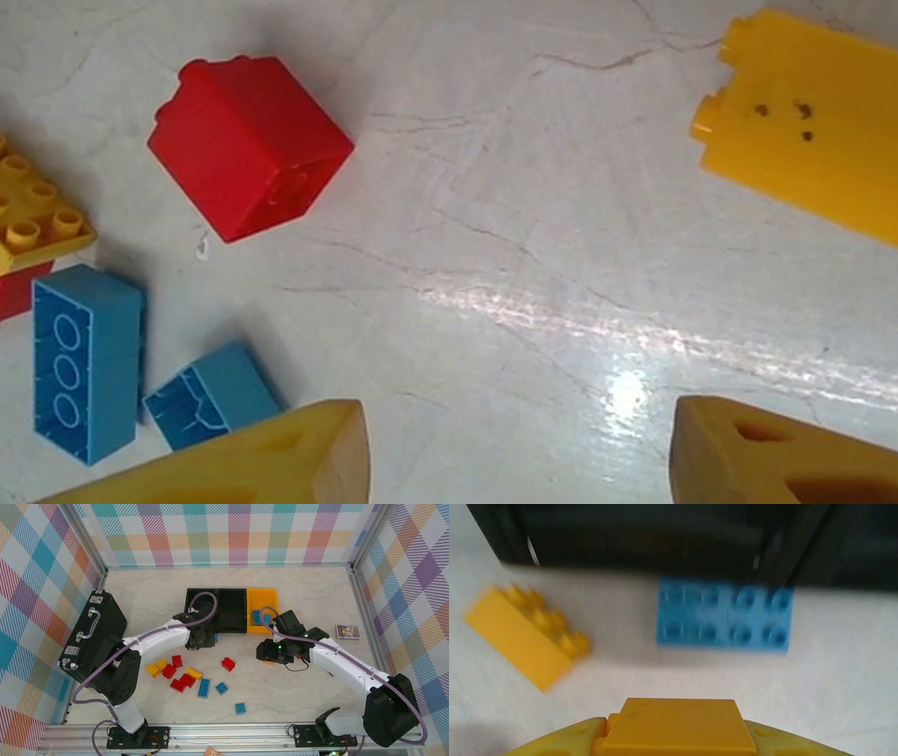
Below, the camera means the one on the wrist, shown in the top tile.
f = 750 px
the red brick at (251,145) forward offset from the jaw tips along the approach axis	10.6cm
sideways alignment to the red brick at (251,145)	Left by 6.7cm
